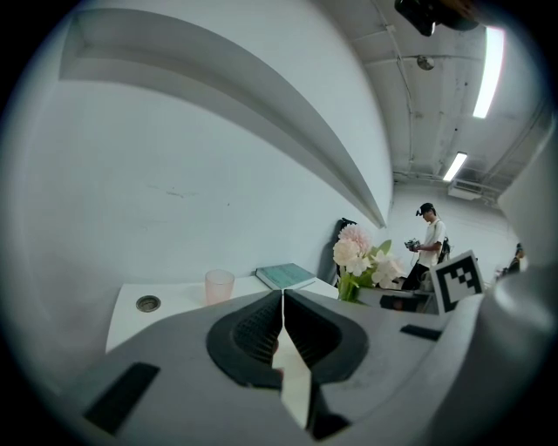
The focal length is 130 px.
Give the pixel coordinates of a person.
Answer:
(430, 249)

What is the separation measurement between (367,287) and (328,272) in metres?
1.118

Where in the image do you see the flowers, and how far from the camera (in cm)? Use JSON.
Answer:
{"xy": [359, 257], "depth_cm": 18.2}

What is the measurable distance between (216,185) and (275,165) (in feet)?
0.892

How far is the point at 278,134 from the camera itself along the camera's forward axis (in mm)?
529

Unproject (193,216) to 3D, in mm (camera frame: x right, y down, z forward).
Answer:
(-278, -22, 372)

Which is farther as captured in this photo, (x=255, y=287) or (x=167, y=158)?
(x=255, y=287)

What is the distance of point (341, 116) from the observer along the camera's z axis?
1.851 feet

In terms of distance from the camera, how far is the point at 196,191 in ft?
1.198

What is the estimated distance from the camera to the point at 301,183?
68.7 centimetres

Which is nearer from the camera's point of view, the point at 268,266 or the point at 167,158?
the point at 167,158

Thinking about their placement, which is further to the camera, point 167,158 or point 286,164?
point 286,164

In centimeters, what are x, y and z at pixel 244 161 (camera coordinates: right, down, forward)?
(-13.5, -23.1, 45.4)

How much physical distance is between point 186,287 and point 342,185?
1.228m

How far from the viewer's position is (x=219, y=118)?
35.3 cm

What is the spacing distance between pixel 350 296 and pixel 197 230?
0.451 metres

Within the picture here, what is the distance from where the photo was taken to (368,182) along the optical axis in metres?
1.068

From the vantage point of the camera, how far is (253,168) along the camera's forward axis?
0.483 m

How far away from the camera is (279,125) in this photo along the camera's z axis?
52.1 cm
